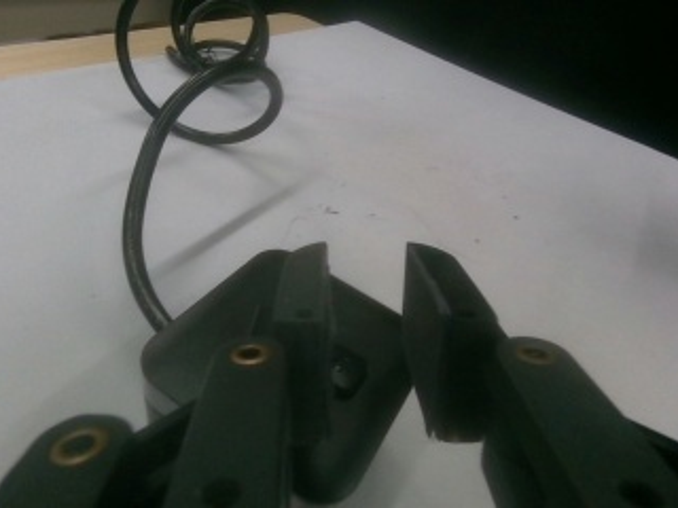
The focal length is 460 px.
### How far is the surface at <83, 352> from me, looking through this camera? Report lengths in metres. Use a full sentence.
Along the camera's viewing axis, the surface at <83, 352> is 0.165 metres out.

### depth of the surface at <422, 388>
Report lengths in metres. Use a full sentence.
The distance between the lens and the surface at <422, 388> is 0.090 metres.

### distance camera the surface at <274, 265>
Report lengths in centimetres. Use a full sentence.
In camera coordinates, the surface at <274, 265> has a depth of 12.5 centimetres.

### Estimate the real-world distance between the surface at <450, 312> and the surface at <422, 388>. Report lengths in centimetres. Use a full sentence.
The surface at <450, 312> and the surface at <422, 388> are 2.0 centimetres apart.

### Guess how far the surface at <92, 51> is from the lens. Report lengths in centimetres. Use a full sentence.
The distance from the camera to the surface at <92, 51> is 37.7 centimetres.

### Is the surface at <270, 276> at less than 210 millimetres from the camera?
yes

